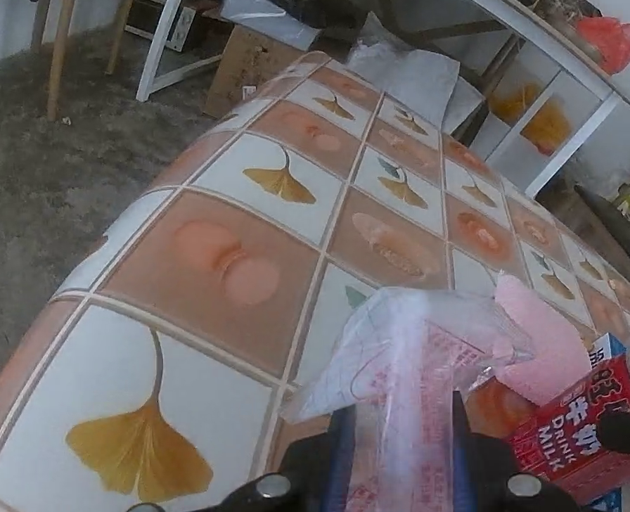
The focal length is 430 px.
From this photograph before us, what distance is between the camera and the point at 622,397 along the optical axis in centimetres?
14.7

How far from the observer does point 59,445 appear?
0.403ft

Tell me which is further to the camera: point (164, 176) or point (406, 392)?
point (164, 176)

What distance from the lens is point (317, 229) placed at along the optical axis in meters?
0.281

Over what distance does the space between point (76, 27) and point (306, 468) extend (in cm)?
183.6

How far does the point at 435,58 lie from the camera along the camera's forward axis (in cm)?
138.4

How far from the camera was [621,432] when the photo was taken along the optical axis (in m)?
0.133

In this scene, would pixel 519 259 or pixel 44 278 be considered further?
pixel 44 278

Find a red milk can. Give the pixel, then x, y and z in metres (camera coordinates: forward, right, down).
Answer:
(574, 430), at (0.162, 0.118, 0.080)

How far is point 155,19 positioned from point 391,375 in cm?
182.1

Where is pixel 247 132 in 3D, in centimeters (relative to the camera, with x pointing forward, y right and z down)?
(33.6, -5.7, -9.8)

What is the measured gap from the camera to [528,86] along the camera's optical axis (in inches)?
76.18

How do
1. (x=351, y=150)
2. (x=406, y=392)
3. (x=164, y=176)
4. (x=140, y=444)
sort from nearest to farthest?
(x=406, y=392) < (x=140, y=444) < (x=164, y=176) < (x=351, y=150)

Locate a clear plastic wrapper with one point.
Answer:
(403, 408)

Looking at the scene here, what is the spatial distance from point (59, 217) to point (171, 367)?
0.808 m

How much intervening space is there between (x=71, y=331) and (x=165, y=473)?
0.229ft

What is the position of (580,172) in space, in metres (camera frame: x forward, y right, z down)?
(1.843, 1.294, -0.453)

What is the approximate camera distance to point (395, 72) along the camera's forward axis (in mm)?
1372

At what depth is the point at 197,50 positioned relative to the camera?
1609 millimetres
